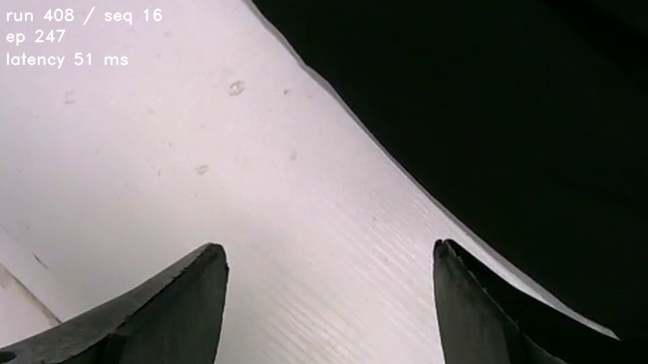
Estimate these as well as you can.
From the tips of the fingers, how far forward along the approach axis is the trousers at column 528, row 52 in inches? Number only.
4.9

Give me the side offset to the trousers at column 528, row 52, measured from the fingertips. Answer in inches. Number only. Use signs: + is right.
+3.5

